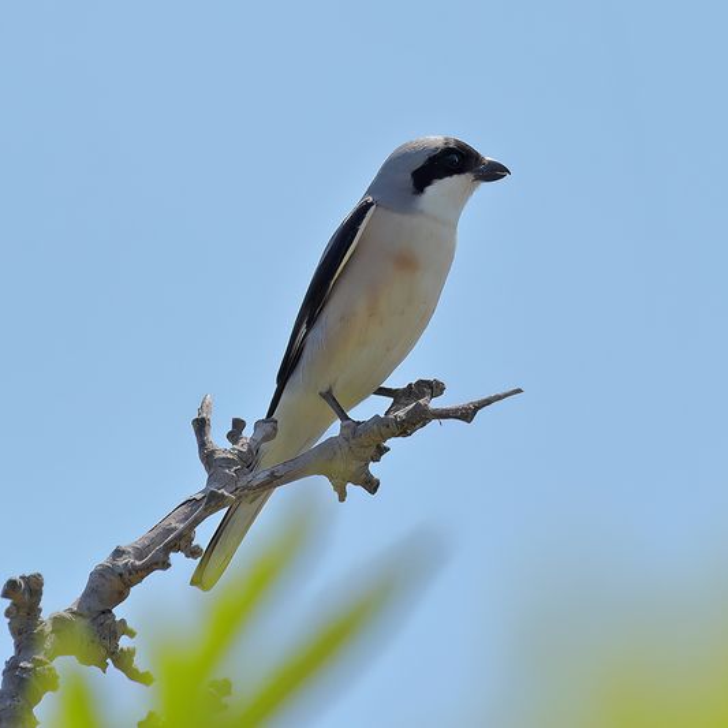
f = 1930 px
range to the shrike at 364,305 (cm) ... 68.8
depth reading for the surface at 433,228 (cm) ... 71.1
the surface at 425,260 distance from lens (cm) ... 69.7
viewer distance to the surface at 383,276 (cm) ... 69.0
